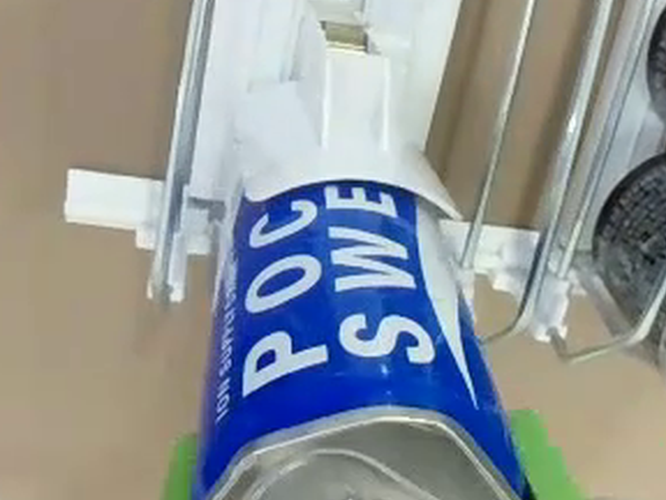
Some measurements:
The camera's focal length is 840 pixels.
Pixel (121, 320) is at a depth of 27.1cm.
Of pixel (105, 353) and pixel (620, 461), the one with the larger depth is pixel (620, 461).
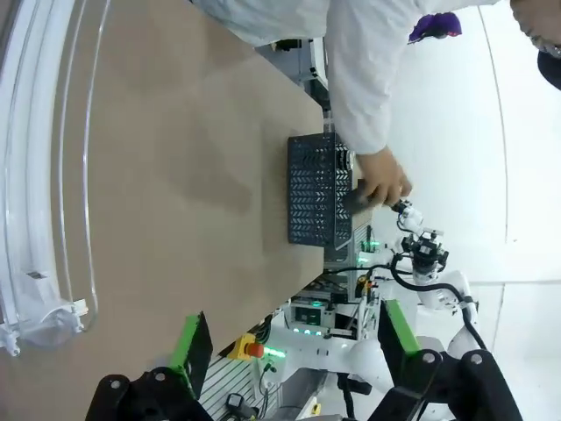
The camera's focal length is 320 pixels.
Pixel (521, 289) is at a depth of 316.8cm.
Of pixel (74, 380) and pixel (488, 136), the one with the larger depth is pixel (488, 136).
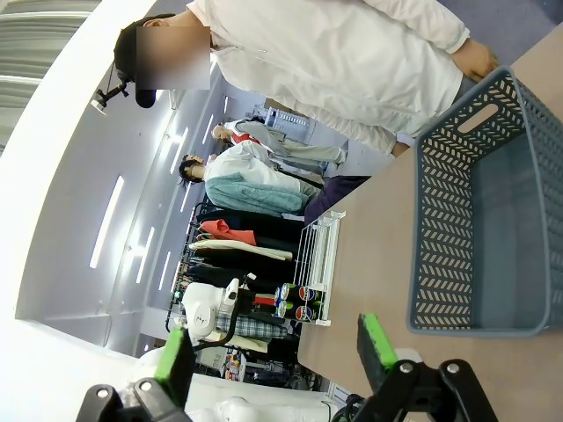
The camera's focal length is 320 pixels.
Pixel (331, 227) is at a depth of 110.6cm.
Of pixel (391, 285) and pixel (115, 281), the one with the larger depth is pixel (115, 281).
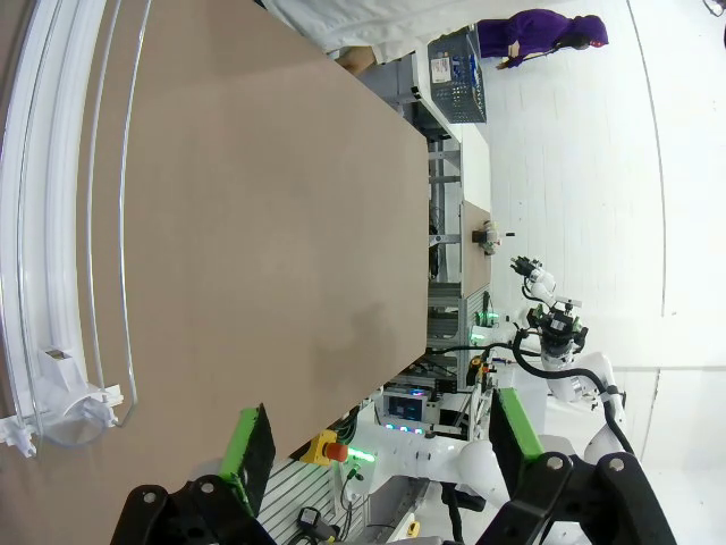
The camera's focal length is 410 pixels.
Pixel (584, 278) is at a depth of 363.3cm.
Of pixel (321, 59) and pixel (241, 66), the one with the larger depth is pixel (321, 59).
